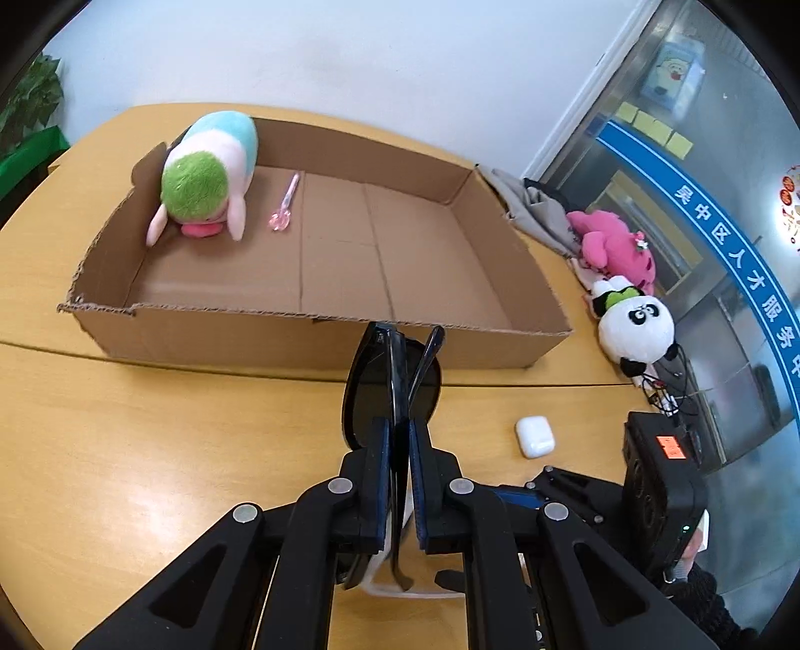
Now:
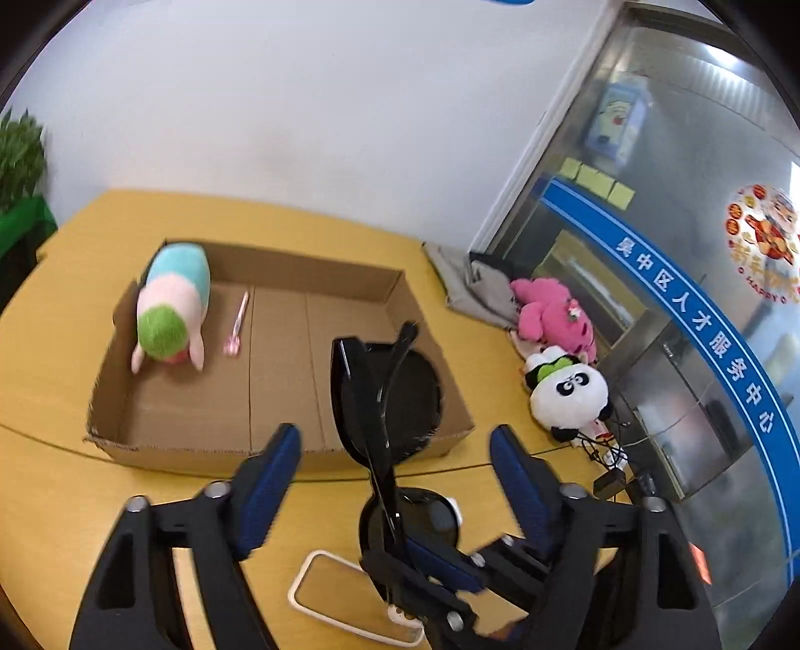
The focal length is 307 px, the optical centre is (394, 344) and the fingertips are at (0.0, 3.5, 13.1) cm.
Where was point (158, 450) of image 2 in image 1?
[166, 311]
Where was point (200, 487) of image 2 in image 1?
[220, 386]
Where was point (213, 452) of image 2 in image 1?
[249, 314]
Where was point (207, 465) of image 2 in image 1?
[238, 352]
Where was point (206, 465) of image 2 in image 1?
[237, 354]
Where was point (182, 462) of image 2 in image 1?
[201, 345]
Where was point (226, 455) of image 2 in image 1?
[268, 319]
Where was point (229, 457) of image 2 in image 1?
[273, 325]
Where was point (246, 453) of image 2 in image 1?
[300, 315]
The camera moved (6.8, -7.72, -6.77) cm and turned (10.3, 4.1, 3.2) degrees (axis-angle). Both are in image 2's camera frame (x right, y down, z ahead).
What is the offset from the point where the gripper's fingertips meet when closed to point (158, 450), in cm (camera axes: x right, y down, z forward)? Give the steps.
Match in image 1: (166, 311)
Lens distortion: too large to triangulate
Depth by eye ~ 19.4 cm
Right of the camera ~ -20.3 cm
Down from the camera ~ 9.1 cm
From the fingertips = (right, down, depth) - fingertips = (-20.3, 9.1, 19.4) - (0.0, 3.5, 13.1) = (-20.3, 5.6, 6.3) cm
Is that point where the fingertips would close? no
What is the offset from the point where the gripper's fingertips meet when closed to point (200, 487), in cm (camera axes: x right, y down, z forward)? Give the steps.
Match in image 1: (220, 386)
Lens distortion: too large to triangulate
Depth by eye ~ 25.1 cm
Right of the camera ~ -20.5 cm
Down from the camera ~ 15.1 cm
From the fingertips = (right, down, depth) - fingertips = (-20.5, 15.1, 25.1) - (0.0, 3.5, 13.1) = (-20.5, 11.6, 12.0) cm
Is that point where the fingertips would close? no
